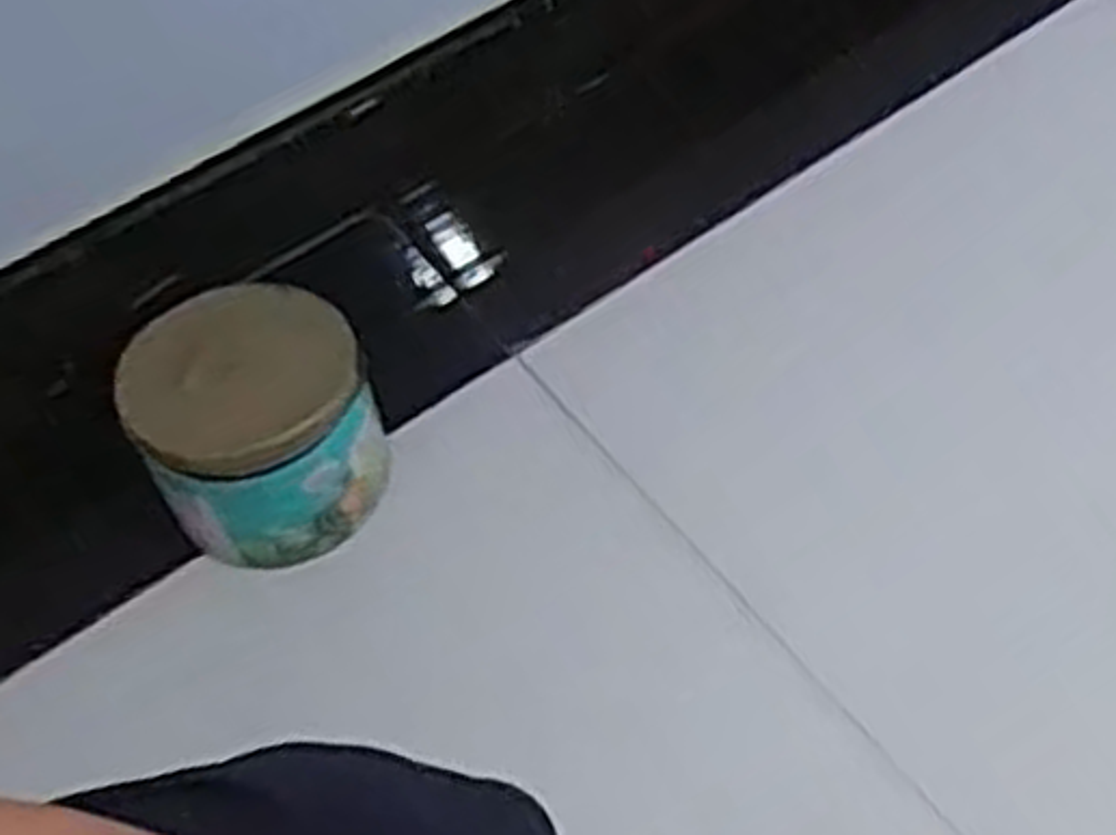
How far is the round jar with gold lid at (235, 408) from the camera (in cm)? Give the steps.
Edges: (250, 283), (250, 568)
Actual span ≈ 16.8 cm
Apparent span = 568 − 283 = 285 px
Focal length ≈ 1490 px
Distance = focal length × actual span / apparent span = 1490 × 16.8 / 285 = 87.8 cm
